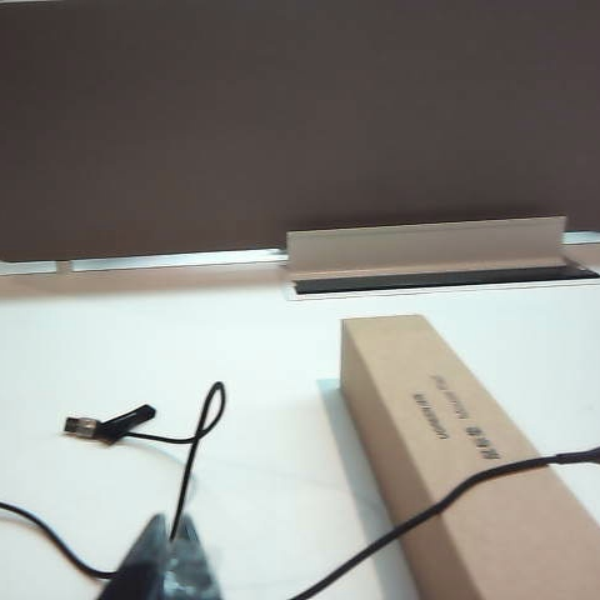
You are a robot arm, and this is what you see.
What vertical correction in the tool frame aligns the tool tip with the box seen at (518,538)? down by 12.6 cm
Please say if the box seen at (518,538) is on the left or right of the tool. right
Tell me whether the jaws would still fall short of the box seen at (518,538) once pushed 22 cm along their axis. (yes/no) no
